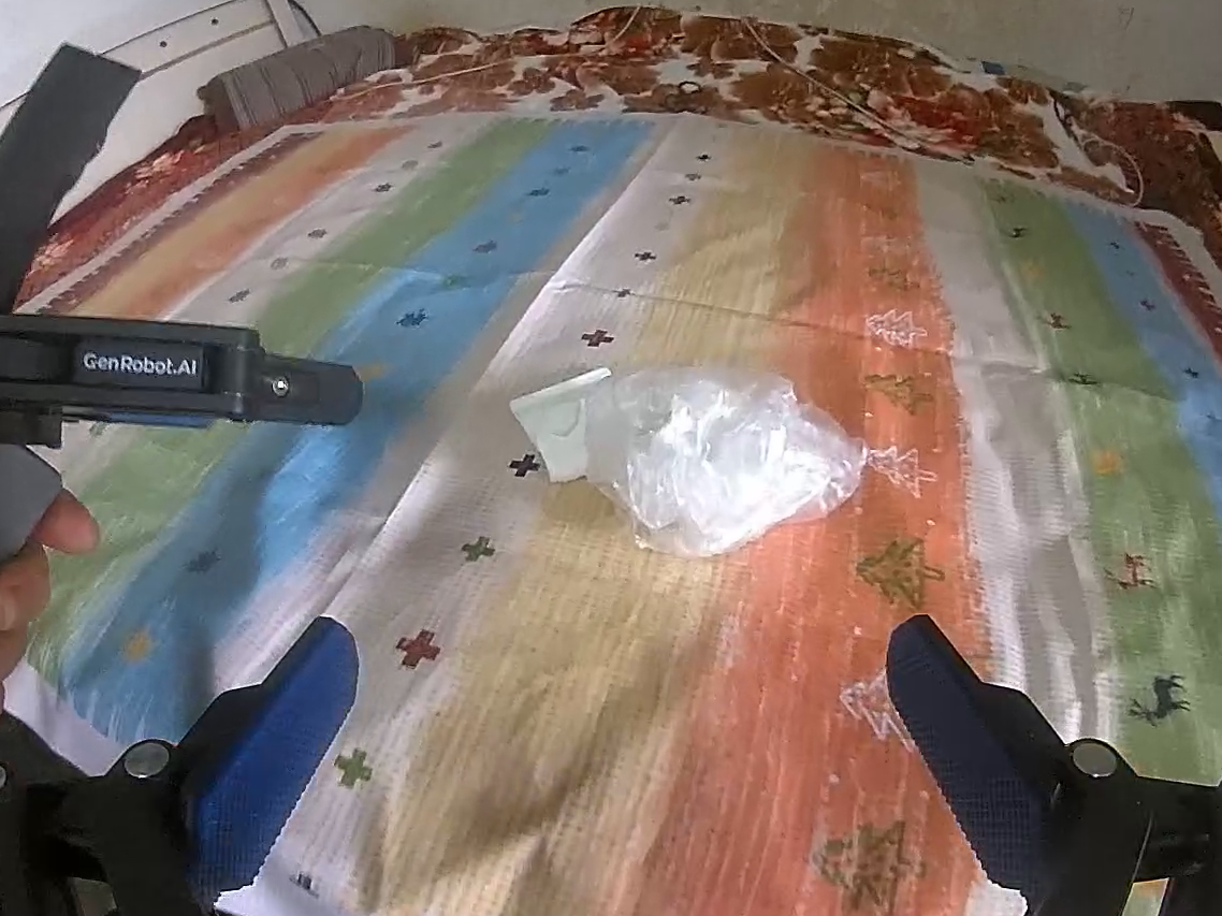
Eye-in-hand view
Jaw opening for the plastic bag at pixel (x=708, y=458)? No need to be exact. 7 centimeters.
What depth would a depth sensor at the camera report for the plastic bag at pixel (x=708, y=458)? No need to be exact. 24 centimeters.
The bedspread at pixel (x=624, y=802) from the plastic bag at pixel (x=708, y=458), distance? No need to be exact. 13 centimeters.
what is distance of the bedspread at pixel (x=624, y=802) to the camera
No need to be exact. 21 centimeters.
